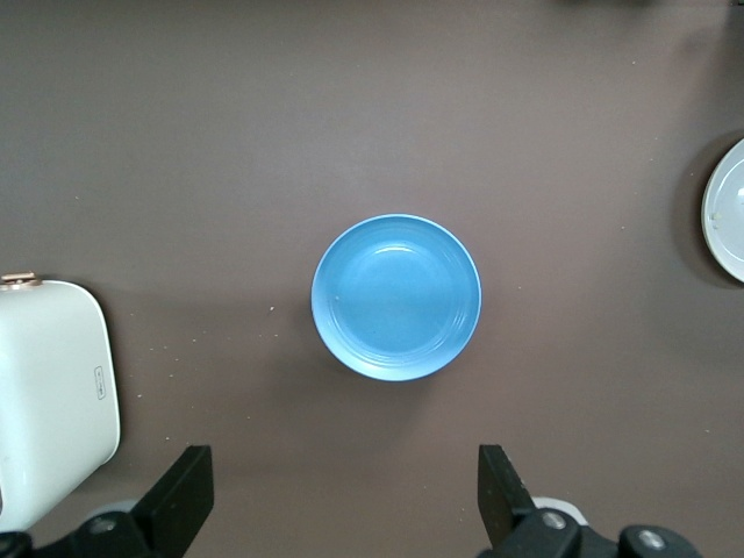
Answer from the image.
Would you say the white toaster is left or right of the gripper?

Left.

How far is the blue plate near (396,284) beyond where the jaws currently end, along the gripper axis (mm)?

382 mm.

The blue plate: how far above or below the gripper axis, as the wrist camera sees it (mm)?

Up by 28 mm.

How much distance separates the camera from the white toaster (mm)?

438 mm.

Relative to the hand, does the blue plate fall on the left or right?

Right.

